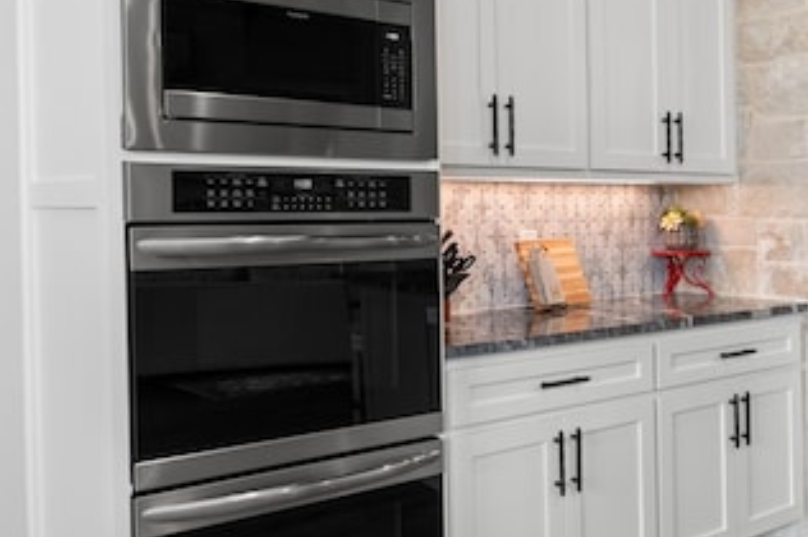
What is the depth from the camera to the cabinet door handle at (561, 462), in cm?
289.5
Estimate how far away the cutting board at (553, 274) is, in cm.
367.8
